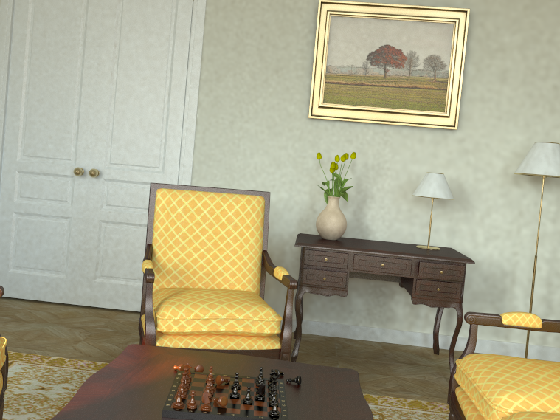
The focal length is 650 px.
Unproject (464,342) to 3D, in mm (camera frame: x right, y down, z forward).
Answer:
(1351, 972, 4921)

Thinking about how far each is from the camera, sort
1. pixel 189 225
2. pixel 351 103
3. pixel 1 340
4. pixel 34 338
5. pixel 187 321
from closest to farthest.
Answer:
pixel 1 340 < pixel 187 321 < pixel 189 225 < pixel 34 338 < pixel 351 103

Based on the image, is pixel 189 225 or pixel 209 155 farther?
pixel 209 155

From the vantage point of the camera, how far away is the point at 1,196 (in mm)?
5068

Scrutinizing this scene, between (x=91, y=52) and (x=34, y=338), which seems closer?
(x=34, y=338)

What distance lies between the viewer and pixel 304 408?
206 cm

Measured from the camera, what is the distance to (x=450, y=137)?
4856mm

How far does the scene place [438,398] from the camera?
381cm

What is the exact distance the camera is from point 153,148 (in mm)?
4989

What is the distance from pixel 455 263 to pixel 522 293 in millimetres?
1061

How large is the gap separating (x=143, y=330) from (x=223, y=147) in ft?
6.76

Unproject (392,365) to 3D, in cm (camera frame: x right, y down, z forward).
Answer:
(74, 102, 437)

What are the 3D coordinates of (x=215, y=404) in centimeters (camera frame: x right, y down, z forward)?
(-19, 58, 195)

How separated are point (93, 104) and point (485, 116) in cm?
295

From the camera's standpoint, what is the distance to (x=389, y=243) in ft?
15.2

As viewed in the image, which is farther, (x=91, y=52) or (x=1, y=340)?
(x=91, y=52)

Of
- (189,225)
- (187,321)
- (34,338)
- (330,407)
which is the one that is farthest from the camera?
(34,338)

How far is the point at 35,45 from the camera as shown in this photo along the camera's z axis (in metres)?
4.99

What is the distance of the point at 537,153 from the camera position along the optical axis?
444cm

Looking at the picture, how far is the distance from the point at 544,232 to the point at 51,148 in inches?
148

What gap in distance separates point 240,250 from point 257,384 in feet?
4.73

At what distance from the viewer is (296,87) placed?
4890mm

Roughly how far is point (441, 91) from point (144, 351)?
10.6 ft
